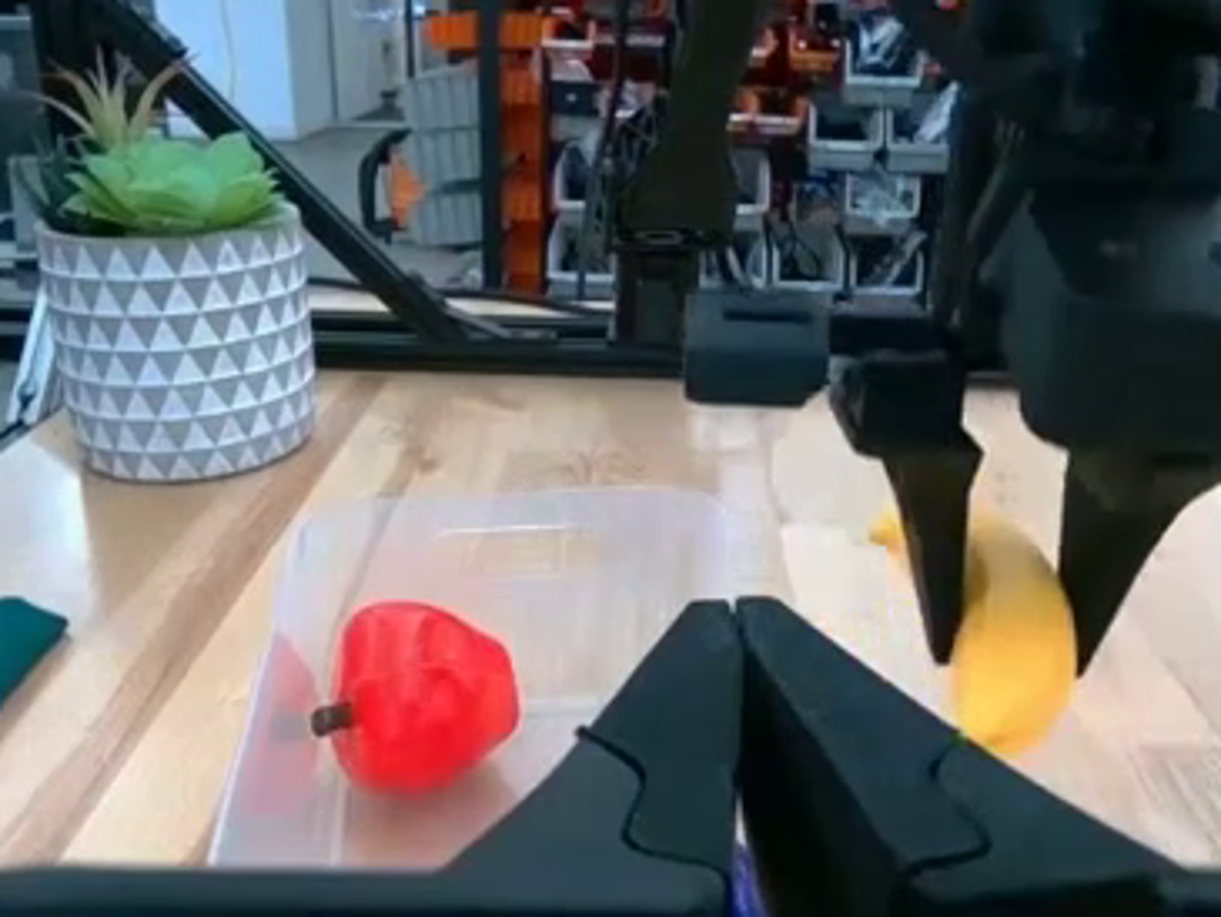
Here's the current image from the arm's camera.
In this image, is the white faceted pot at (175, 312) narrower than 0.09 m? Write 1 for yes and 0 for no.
0
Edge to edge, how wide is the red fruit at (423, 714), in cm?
5.7 cm
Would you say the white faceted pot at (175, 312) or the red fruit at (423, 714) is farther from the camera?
the white faceted pot
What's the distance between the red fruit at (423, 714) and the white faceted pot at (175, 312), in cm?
29.8 cm
